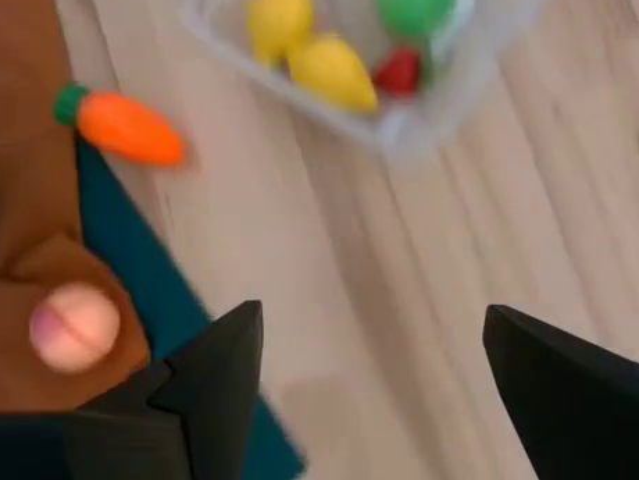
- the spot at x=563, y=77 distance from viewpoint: 0.29m.
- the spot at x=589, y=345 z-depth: 0.08m.
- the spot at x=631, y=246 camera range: 0.28m.
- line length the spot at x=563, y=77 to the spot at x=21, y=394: 0.42m.
